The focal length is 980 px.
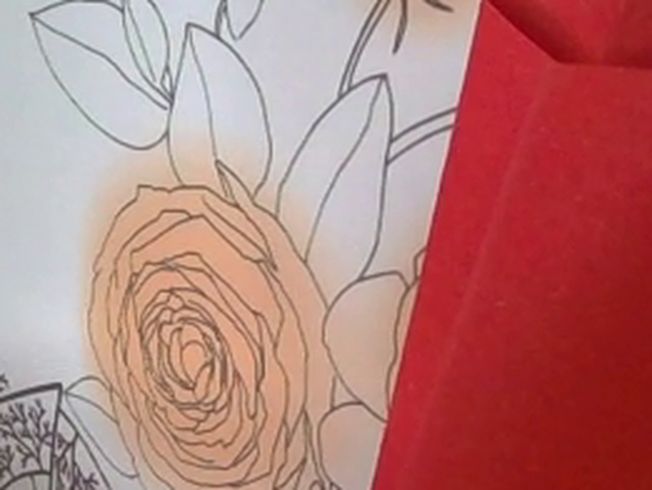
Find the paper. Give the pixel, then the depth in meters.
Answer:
(650,398), 0.068 meters

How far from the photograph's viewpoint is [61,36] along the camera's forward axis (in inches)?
4.61

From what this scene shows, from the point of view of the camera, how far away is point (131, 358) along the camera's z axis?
118 millimetres

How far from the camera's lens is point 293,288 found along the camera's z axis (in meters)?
0.10

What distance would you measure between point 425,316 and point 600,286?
0.02 m

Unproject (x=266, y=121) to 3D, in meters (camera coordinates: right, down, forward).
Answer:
(-0.006, -0.012, 0.097)

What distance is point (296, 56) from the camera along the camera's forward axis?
9.3cm

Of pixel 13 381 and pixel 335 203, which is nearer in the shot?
pixel 335 203

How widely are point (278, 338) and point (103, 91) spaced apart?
0.116 ft

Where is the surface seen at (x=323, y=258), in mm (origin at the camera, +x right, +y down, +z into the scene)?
(0, 1, 95)

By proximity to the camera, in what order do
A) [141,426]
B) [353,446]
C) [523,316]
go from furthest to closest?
[141,426]
[353,446]
[523,316]

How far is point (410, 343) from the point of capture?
8.7 cm

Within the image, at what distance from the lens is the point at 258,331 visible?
10.2 centimetres

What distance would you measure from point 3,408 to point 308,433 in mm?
60

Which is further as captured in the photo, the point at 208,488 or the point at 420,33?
the point at 208,488

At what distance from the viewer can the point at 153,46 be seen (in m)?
0.11

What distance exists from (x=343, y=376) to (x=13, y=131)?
0.190ft

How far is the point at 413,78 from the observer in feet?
0.28
